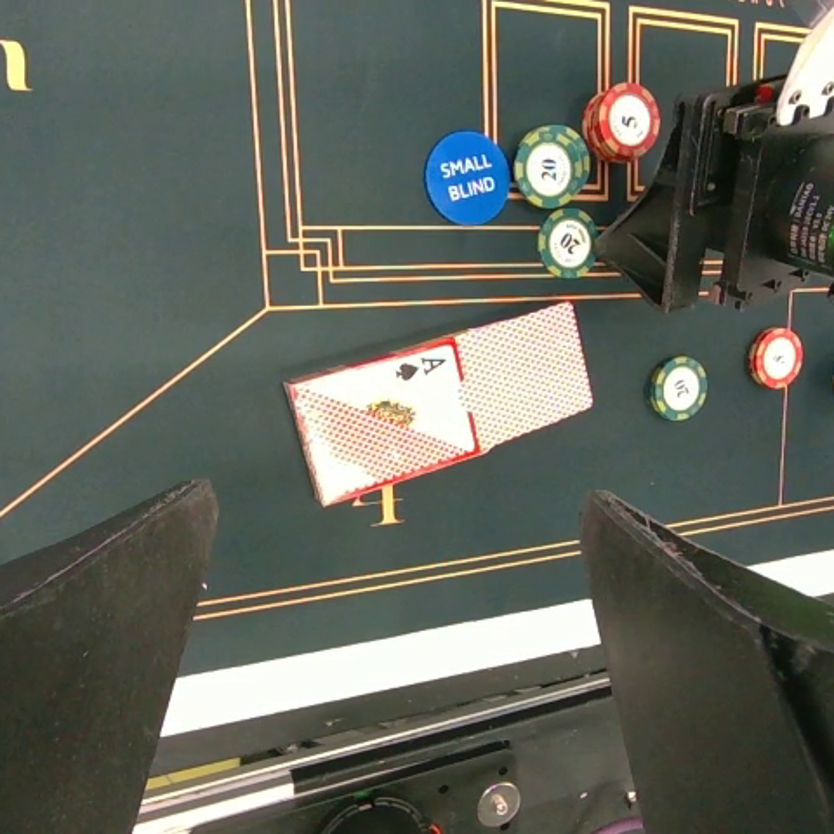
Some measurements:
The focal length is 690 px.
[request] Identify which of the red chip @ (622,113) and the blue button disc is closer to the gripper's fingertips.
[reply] The blue button disc
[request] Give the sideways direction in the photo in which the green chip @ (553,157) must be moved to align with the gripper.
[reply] Left
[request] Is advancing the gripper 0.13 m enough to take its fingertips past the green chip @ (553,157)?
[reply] No
